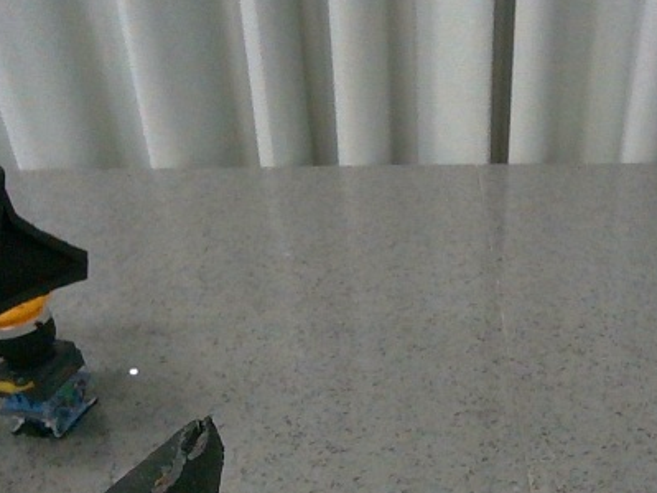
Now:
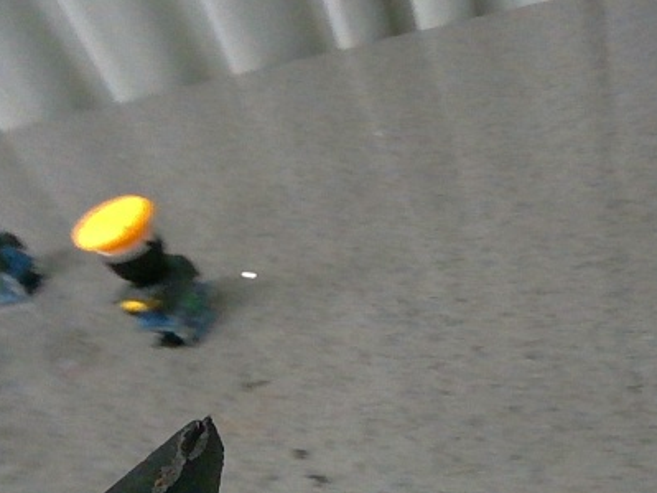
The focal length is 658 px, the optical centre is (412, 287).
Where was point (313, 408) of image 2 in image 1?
out of view
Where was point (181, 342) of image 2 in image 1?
[48, 432]
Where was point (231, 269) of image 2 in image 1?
[115, 363]
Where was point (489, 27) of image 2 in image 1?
[404, 176]
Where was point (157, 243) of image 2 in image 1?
[47, 325]
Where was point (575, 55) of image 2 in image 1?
[476, 217]
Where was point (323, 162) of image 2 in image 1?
[228, 271]
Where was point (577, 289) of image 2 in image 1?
[456, 434]
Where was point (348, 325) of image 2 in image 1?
[230, 438]
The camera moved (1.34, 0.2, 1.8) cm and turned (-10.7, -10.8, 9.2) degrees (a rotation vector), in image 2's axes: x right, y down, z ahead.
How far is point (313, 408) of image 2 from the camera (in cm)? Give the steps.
In image 1: out of view, so can't triangulate
Depth by eye ≈ 30.0 cm
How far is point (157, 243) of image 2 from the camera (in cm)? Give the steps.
In image 1: (47, 325)
Lens distortion: small
Corrected for the turn = (47, 325) rotated by (10.7, 10.8, -9.2) degrees = (196, 248)
Disparity in x = 196 - 157 = 39 px
Pixels from centre = 196 - 412 = -216 px
Depth = (focal length · move right - pixels from centre · move ahead) / disparity = (658 · 1.34 - (-216) · 1.8) / 39 = (881.72 - (-388.8)) / 39 = 1270.52 / 39 = 32.6 cm
